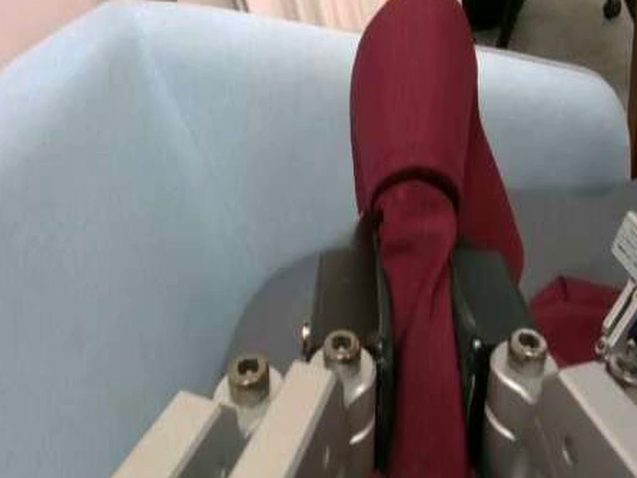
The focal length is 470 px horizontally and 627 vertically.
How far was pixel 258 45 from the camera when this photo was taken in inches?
22.79

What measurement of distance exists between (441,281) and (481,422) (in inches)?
1.00

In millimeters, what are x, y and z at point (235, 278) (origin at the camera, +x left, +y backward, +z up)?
(128, -733, -47)

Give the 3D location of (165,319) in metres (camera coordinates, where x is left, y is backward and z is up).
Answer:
(0.193, -0.601, -0.078)

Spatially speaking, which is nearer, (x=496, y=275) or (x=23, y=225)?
(x=496, y=275)

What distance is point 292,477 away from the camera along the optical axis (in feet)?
0.22

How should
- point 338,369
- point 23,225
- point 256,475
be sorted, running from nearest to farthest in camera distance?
1. point 256,475
2. point 338,369
3. point 23,225

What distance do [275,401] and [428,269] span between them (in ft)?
0.15

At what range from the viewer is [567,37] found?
5.407 ft

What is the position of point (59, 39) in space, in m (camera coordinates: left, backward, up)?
(0.298, -0.557, 0.173)

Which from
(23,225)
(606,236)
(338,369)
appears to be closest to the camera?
(338,369)

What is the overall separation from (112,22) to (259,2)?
0.50 m

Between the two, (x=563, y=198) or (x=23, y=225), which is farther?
(x=563, y=198)

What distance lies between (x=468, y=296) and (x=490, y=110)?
1.658 feet

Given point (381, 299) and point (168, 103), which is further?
point (168, 103)

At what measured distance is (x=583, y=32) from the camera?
5.365 feet

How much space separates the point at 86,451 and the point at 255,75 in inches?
14.38

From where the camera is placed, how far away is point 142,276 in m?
0.57

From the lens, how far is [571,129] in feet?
1.76

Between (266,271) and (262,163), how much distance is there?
0.15 m

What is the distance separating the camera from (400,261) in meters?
0.11

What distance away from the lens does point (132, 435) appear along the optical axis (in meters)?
0.53

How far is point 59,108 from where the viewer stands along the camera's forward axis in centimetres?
49.7
